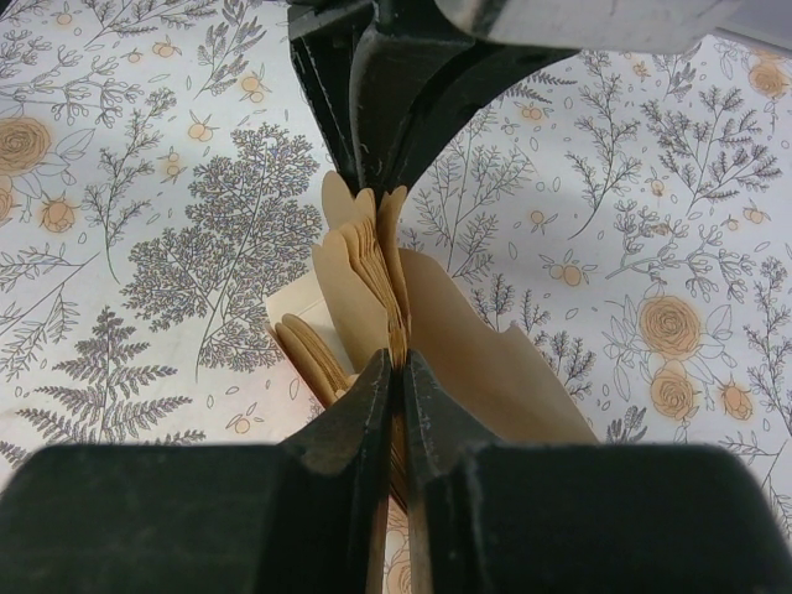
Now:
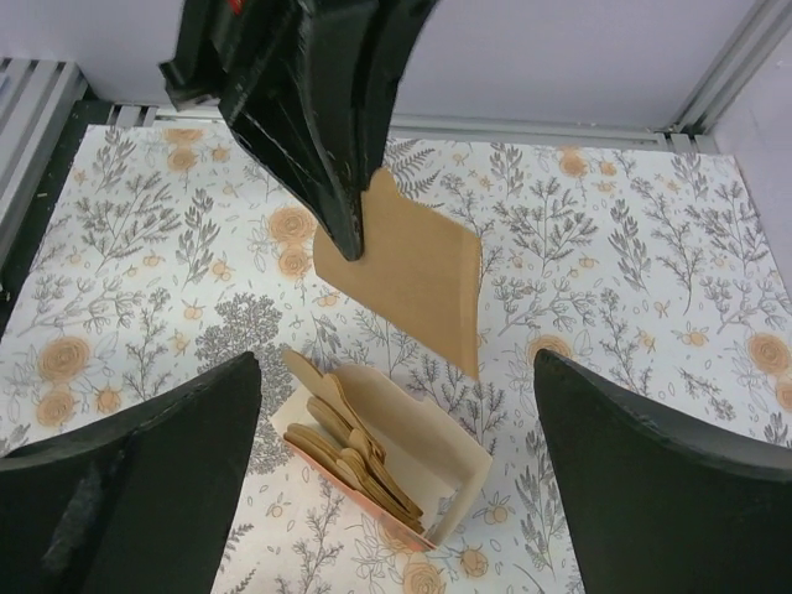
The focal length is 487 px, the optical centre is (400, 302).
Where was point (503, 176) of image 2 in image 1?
[666, 68]
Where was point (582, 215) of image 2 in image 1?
[763, 150]
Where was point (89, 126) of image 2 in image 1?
out of view
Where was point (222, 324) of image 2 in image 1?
[234, 158]
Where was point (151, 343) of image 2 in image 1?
[134, 156]
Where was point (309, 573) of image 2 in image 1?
hidden
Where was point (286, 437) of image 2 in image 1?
[277, 331]
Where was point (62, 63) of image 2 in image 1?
out of view
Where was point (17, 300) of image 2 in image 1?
out of view
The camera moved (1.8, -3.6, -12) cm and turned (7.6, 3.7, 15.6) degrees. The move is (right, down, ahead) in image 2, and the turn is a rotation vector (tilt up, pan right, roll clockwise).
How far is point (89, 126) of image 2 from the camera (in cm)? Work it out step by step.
In image 1: out of view, so can't triangulate
Depth: about 50.4 cm
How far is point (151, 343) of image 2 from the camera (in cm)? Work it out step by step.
In image 1: (134, 156)
Lens distortion: small
Corrected for the turn = (134, 156) rotated by (-7.6, -3.7, -15.6) degrees = (76, 301)
Disparity in x = 76 - 151 = -75 px
Pixels from centre = 76 - 400 = -324 px
Depth = (focal length * move right - pixels from centre * move ahead) / disparity = (487 * 1.8 - (-324) * (-12)) / (-75) = (876.6 - 3888) / (-75) = -3011.4 / (-75) = 40.2 cm
